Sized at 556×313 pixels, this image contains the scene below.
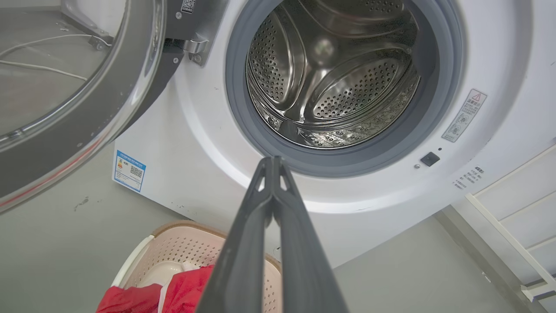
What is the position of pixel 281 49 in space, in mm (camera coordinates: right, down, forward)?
(17, -316, 665)

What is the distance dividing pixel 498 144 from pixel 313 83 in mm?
497

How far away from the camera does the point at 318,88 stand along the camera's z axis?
27.93 inches

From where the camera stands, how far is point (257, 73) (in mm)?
717

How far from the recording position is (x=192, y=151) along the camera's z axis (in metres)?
0.414

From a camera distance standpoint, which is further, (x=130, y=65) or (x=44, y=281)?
(x=44, y=281)

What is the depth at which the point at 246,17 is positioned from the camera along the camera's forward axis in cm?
29.0

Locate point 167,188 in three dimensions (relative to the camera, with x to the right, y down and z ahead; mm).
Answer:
(-250, 88, 495)

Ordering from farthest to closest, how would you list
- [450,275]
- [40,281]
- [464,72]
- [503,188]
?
[503,188]
[450,275]
[40,281]
[464,72]

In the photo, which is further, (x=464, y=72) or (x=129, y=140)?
(x=129, y=140)

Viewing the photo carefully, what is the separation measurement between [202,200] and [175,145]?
0.492 feet

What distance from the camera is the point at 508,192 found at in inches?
52.43

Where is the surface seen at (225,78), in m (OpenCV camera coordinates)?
(-0.081, -0.116, 0.346)

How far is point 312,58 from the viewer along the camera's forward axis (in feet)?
2.163

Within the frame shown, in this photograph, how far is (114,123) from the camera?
174 millimetres

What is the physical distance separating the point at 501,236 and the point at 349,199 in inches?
72.52

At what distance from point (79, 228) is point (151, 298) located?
0.781 feet

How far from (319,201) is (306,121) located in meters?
0.390

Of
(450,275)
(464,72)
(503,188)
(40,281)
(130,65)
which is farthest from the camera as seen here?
(503,188)

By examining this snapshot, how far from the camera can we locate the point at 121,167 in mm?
483

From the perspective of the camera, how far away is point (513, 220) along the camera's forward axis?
4.404 ft

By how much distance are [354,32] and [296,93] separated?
9.57 inches

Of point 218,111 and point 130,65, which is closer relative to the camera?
point 130,65
